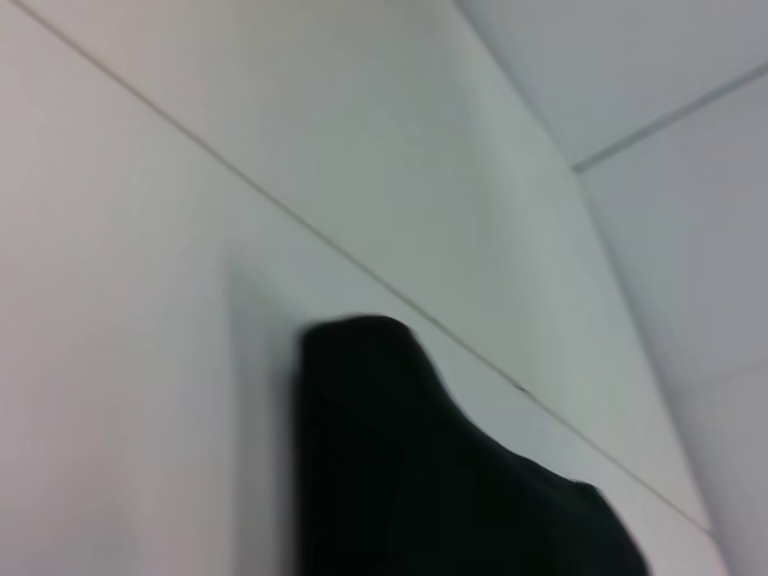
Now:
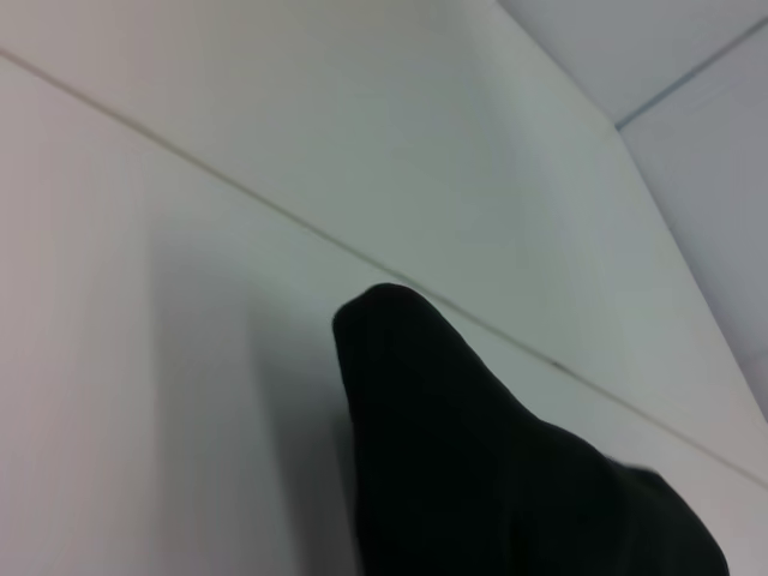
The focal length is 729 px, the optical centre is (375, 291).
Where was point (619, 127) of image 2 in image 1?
[578, 171]
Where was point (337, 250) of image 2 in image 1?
[352, 268]
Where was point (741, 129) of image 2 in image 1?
[685, 185]
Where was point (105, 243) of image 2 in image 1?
[184, 249]
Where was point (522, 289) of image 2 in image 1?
[492, 315]
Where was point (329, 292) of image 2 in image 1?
[345, 305]
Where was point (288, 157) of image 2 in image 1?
[315, 182]
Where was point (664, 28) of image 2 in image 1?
[627, 85]
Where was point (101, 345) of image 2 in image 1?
[184, 336]
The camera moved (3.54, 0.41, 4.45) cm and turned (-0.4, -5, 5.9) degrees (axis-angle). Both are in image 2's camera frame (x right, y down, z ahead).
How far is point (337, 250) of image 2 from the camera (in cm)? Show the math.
Same point in image 1: (352, 268)
Lens distortion: small
Corrected for the turn = (352, 268) rotated by (0.4, 5, -5.9) degrees = (413, 262)
Disparity in x = 413 - 337 = 76 px
Pixels from centre = 413 - 375 = 38 px
Depth = (focal length · move right - pixels from centre · move ahead) / disparity = (729 · 3.54 - 38 · 4.45) / 76 = (2580.66 - 169.1) / 76 = 2411.56 / 76 = 31.7 cm
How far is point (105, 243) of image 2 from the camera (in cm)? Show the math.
Same point in image 1: (184, 249)
Lens distortion: small
Corrected for the turn = (184, 249) rotated by (0.4, 5, -5.9) degrees = (247, 261)
Disparity in x = 247 - 105 = 142 px
Pixels from centre = 247 - 375 = -128 px
Depth = (focal length · move right - pixels from centre · move ahead) / disparity = (729 · 3.54 - (-128) · 4.45) / 142 = (2580.66 - (-569.6)) / 142 = 3150.26 / 142 = 22.2 cm
